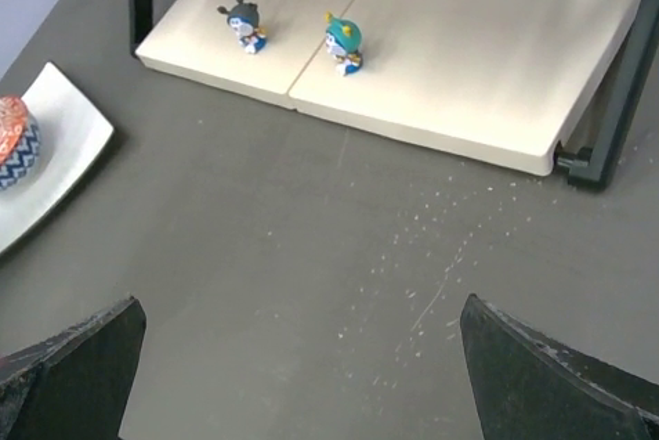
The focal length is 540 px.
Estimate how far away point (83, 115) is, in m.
0.604
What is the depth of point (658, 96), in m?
0.368
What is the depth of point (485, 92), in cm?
39.1
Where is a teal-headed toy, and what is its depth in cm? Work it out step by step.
Location: (344, 38)
Edges: (342, 20), (345, 76)
Size in the image = sqrt((345 - 342)**2 + (76 - 20)**2) = 56 px
Actual size ~ 4.6 cm
Distance from the camera = focal length * actual size / size in the image = 540 * 4.6 / 56 = 44.4 cm
